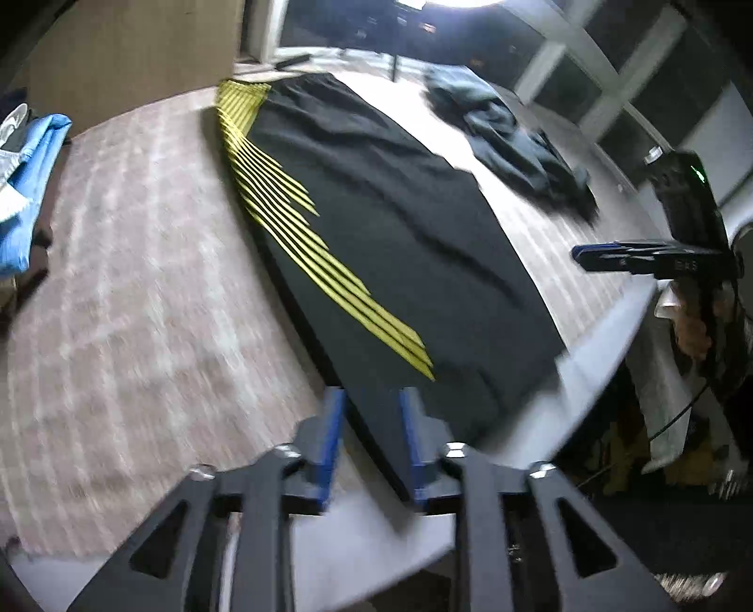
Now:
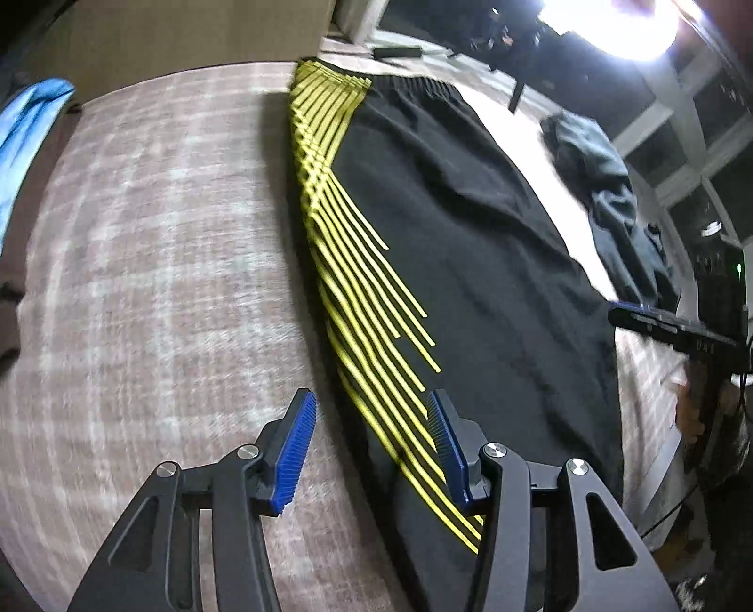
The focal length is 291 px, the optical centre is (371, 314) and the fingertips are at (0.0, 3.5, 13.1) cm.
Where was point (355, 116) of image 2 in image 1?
[261, 108]
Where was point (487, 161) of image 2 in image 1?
[352, 110]
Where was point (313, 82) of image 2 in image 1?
[228, 92]
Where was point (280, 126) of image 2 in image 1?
[213, 126]
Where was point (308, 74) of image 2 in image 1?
[225, 88]
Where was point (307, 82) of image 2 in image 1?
[226, 96]
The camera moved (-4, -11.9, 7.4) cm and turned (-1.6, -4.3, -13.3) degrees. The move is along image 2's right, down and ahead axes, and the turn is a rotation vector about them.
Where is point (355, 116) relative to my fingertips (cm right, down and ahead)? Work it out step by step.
Same point in image 1: (261, 108)
Lens distortion: too large to triangulate
Estimated depth: about 19.2 cm
Right of the camera: about -1.3 cm
Down from the camera: about -15.8 cm
Offset = (right, down, depth) - fingertips = (-1.3, -15.8, 19.2) - (0.0, 3.5, 13.1) = (-1.3, -19.3, 6.1) cm
Would the fingertips close on that exact spot? no
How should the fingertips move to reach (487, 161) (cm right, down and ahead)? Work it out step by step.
Same point in image 1: (352, 110)
Lens distortion: too large to triangulate
Estimated depth: about 21.6 cm
Right of the camera: about 10.3 cm
Down from the camera: about -13.5 cm
Offset = (right, down, depth) - fingertips = (10.3, -13.5, 21.6) - (0.0, 3.5, 13.1) = (10.3, -17.0, 8.5) cm
Would the fingertips close on that exact spot? no
